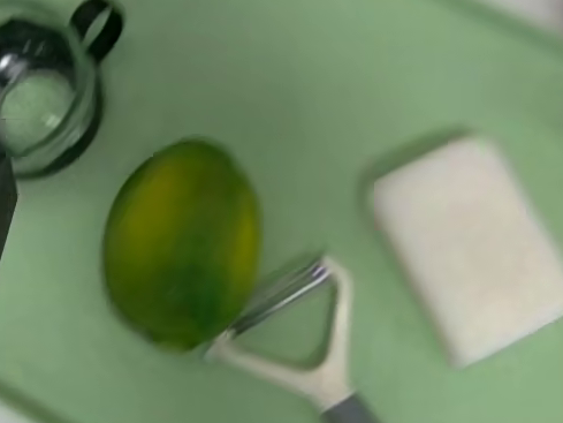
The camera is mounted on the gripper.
The real width of the white soap-like block is roughly 59 mm.
Between the white soap-like block and the green tray, the lens is nearest to the white soap-like block.
From the viewpoint of this photo, the green fruit is 286 mm away.
From one end to the other, the white soap-like block is roughly 84 mm.
The true width of the green fruit is 61 mm.
